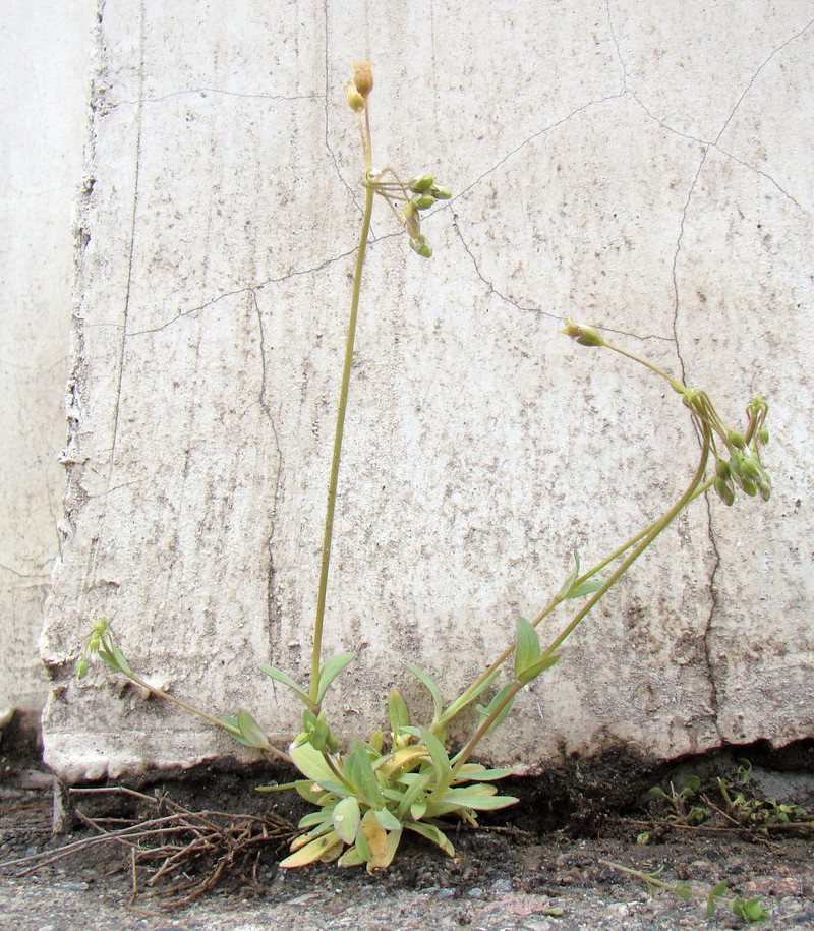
Grasp planning: width of the green leaf located at (476, 798)?
-> 0.5 centimeters
Which has the larger depth value, the flower bud cluster located at (745, 458) or the green leaf located at (476, 798)?
a. the flower bud cluster
b. the green leaf
-> b.
How far into the scene is the umbel of buds located at (710, 427), counting from the camera?
a. 46.5 centimeters
b. 24.4 centimeters
c. 12.8 centimeters
d. 6.7 centimeters
-> b.
